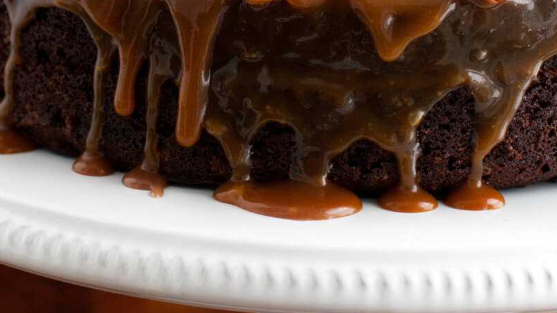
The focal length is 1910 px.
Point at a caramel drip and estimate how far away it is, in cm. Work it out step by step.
Location: (289, 199)
Opposite edges: (213, 193), (361, 204)
Apparent size = sqrt((361 - 213)^2 + (204 - 193)^2) = 148 px
Actual size ≈ 4.1 cm
Distance from the camera = focal length * actual size / apparent size = 1910 * 4.1 / 148 = 52.9 cm
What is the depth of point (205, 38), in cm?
51.6
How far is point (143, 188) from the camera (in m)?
0.536
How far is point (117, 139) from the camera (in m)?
0.548
